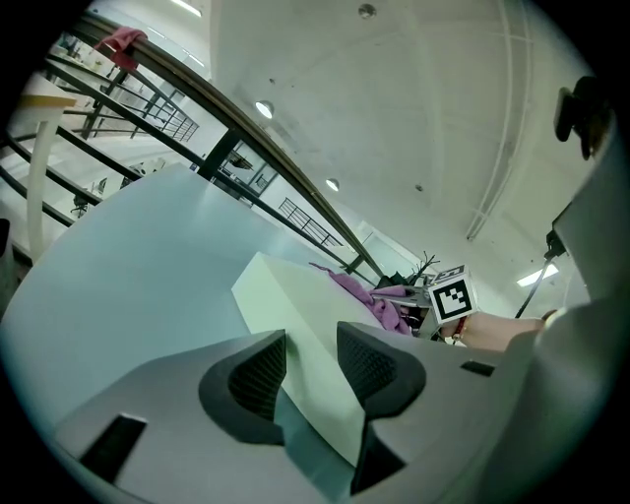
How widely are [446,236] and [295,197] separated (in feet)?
18.628

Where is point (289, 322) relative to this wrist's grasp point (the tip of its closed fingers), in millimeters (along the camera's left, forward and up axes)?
(30, 5, -6)

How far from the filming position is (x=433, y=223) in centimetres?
348.1

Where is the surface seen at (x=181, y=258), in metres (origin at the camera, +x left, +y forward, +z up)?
(0.140, 0.123, -0.008)

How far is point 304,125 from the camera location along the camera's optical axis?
3.749 meters

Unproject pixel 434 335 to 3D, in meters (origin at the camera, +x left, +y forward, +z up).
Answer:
(-0.213, 0.203, -0.152)

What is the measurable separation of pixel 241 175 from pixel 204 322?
710.9 centimetres

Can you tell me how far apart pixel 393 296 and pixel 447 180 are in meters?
3.726

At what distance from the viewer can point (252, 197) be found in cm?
62.1

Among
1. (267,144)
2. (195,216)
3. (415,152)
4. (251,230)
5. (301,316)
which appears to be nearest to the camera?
(301,316)

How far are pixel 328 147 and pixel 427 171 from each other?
2976 mm

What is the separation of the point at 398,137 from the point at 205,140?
20.540 feet

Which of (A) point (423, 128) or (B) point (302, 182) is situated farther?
(A) point (423, 128)

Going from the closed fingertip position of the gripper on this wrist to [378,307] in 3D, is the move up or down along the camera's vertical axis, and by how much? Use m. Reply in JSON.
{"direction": "down", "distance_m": 0.059}

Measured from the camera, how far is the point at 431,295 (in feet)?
0.656

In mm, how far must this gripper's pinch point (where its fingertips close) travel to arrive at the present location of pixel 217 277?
128

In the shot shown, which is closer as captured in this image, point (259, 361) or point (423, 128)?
point (259, 361)

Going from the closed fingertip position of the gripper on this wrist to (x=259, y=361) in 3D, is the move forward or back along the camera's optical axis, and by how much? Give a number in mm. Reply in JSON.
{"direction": "back", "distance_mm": 41}

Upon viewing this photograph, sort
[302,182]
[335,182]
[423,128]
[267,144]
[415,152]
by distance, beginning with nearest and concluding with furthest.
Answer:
[267,144], [302,182], [423,128], [415,152], [335,182]

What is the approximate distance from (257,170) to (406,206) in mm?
5932

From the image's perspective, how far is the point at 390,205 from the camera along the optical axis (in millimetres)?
4384

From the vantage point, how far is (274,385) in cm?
8.2

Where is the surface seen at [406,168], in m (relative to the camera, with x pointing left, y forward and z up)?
(-2.154, 2.973, 1.971)

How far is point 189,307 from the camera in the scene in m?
0.094

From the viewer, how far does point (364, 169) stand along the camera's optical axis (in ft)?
13.027

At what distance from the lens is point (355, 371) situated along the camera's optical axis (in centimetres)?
8.2

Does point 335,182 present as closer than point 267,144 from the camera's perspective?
No
